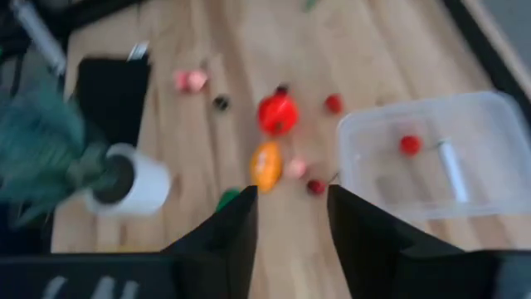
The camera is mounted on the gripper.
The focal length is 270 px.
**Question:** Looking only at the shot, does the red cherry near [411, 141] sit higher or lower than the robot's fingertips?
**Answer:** higher

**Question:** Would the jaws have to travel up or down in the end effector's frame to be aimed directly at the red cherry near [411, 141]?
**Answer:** down

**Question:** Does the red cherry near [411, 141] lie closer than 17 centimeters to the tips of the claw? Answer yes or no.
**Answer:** no

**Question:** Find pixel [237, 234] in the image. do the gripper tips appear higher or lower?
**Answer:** higher

